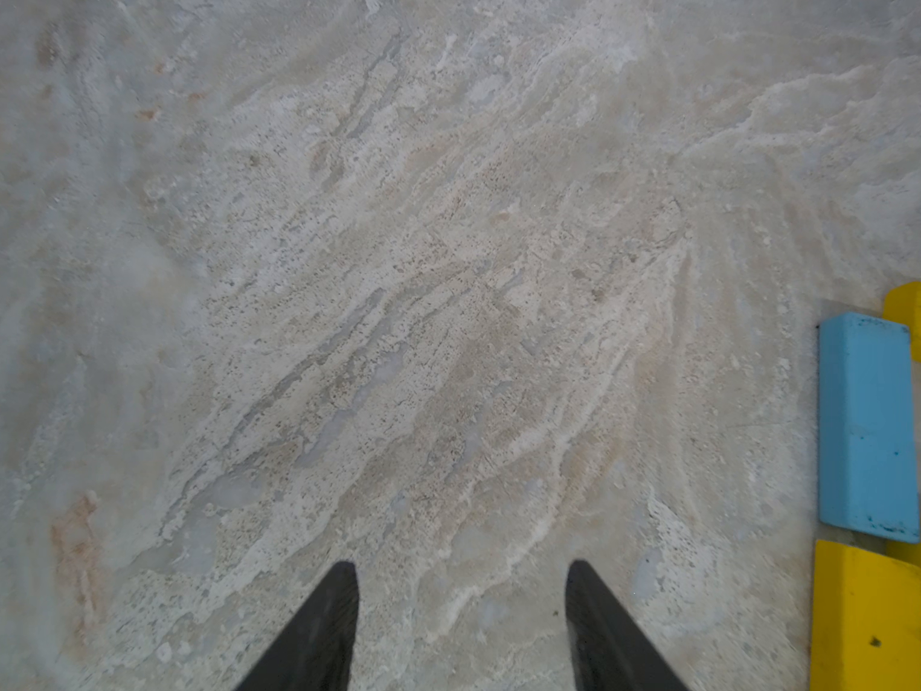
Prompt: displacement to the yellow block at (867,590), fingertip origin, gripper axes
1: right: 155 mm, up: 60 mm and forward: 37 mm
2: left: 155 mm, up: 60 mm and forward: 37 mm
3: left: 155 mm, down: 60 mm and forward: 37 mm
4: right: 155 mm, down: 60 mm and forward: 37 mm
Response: 4

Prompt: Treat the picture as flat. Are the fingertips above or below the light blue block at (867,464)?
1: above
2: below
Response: 2

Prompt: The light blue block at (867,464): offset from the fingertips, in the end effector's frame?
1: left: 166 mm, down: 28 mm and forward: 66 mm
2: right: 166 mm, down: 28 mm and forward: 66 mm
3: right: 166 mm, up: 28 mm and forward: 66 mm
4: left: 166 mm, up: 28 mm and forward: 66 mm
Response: 2

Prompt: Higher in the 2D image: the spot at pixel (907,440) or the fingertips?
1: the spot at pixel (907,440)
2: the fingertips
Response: 1

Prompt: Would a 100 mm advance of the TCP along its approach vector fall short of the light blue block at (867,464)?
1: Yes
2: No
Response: 2

